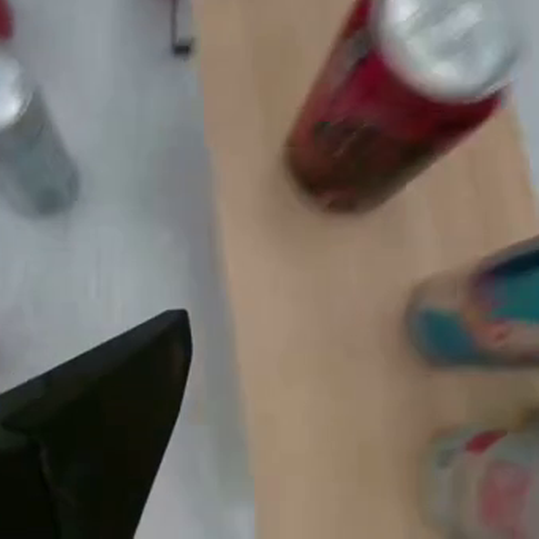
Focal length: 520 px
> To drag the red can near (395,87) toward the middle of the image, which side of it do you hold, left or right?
left
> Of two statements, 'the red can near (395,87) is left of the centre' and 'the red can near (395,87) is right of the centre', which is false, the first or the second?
the first
